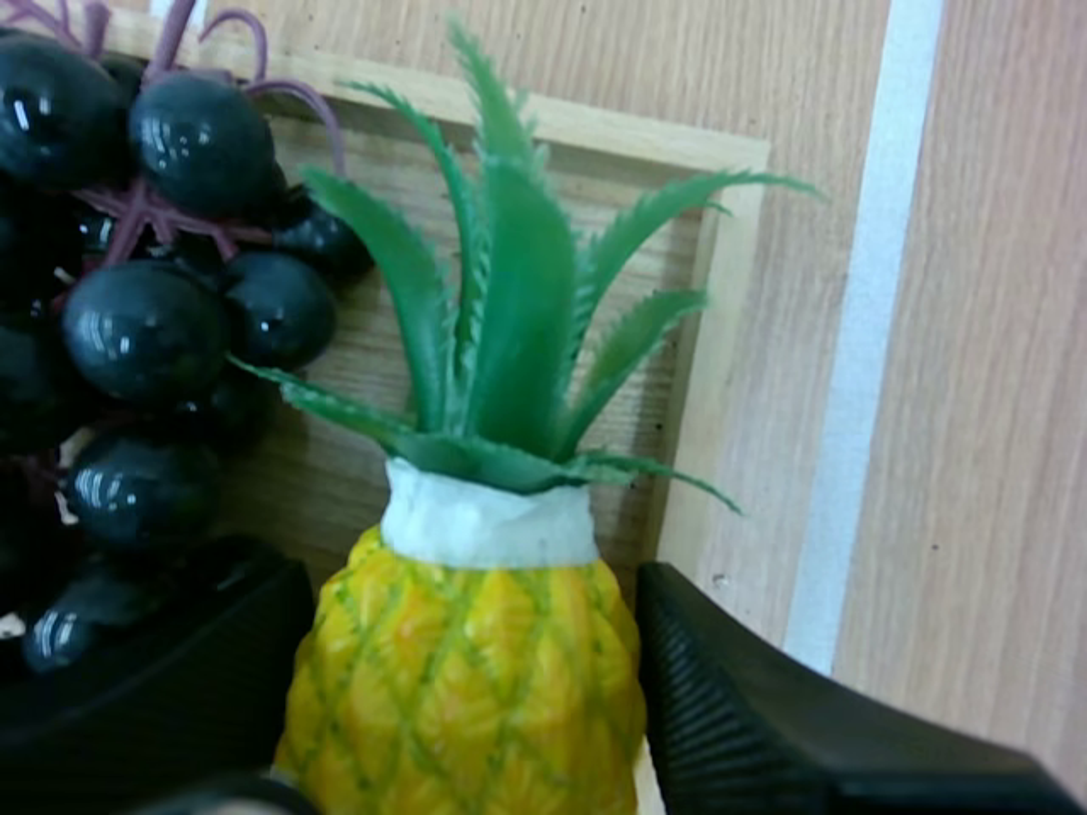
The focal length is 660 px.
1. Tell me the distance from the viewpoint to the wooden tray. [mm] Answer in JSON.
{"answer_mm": 138}
